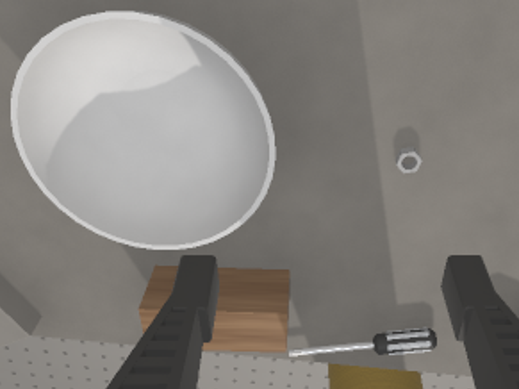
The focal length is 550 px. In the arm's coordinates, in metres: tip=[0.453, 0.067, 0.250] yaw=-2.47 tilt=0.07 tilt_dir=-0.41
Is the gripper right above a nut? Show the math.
Nut: at (405, 154)
Spot straight below the gripper: (325, 76)
Offset right in the image ≈ 0.047 m
Offset up in the image ≈ -0.041 m
Image right, in the arm's axes = (cos(yaw), sin(yaw)) = (cos(-2.47), sin(-2.47)) = (-0.783, -0.622)
Image up, in the arm's axes = (-sin(yaw), cos(yaw)) = (0.622, -0.783)
Move = offset right · image right + offset up · image up = 0.047 · (-0.783, -0.622) + (-0.041) · (0.622, -0.783) = (-0.062, 0.003) m
Target = tip + move = (0.453, 0.067) + (-0.062, 0.003) = (0.391, 0.070) m
Distance to move = √((-0.062)² + 0.003²) = 0.062 m
Lined up (within 0.02 m)? 0.062 ≥ 0.02, so no
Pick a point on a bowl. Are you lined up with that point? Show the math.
Bowl: at (143, 129)
Spot straight below the gripper: (325, 76)
Offset right in the image ≈ -0.100 m
Offset up in the image ≈ -0.031 m
Image right, in the arm's axes = (cos(yaw), sin(yaw)) = (cos(-2.47), sin(-2.47)) = (-0.783, -0.622)
Image up, in the arm's axes = (-sin(yaw), cos(yaw)) = (0.622, -0.783)
Move = offset right · image right + offset up · image up = -0.100 · (-0.783, -0.622) + (-0.031) · (0.622, -0.783) = (0.059, 0.086) m
Target = tip + move = (0.453, 0.067) + (0.059, 0.086) = (0.512, 0.153) m
Distance to move = √(0.059² + 0.086²) = 0.104 m
Lined up (within 0.02 m)? 0.104 ≥ 0.02, so no
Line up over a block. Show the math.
Block: at (238, 309)
Spot straight below the gripper: (325, 76)
Offset right in the image ≈ -0.049 m
Offset up in the image ≈ -0.132 m
Image right, in the arm's axes = (cos(yaw), sin(yaw)) = (cos(-2.47), sin(-2.47)) = (-0.783, -0.622)
Image up, in the arm's axes = (-sin(yaw), cos(yaw)) = (0.622, -0.783)
Move = offset right · image right + offset up · image up = -0.049 · (-0.783, -0.622) + (-0.132) · (0.622, -0.783) = (-0.044, 0.134) m
Target = tip + move = (0.453, 0.067) + (-0.044, 0.134) = (0.409, 0.201) m
Distance to move = √((-0.044)² + 0.134²) = 0.141 m
Lined up already (within 0.02 m)? 0.141 ≥ 0.02, so no
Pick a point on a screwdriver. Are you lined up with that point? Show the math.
Screwdriver: at (384, 343)
Spot straight below the gripper: (325, 76)
Offset right in the image ≈ 0.048 m
Offset up in the image ≈ -0.187 m
Image right, in the arm's axes = (cos(yaw), sin(yaw)) = (cos(-2.47), sin(-2.47)) = (-0.783, -0.622)
Image up, in the arm's axes = (-sin(yaw), cos(yaw)) = (0.622, -0.783)
Move = offset right · image right + offset up · image up = 0.048 · (-0.783, -0.622) + (-0.187) · (0.622, -0.783) = (-0.154, 0.117) m
Target = tip + move = (0.453, 0.067) + (-0.154, 0.117) = (0.299, 0.184) m
Distance to move = √((-0.154)² + 0.117²) = 0.193 m
Lined up (within 0.02 m)? 0.193 ≥ 0.02, so no
